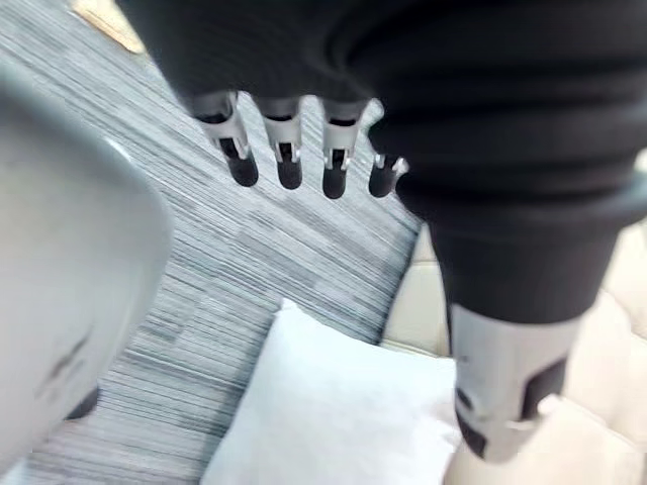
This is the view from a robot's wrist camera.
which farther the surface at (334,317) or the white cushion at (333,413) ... The surface at (334,317)
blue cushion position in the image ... Blue cushion not found
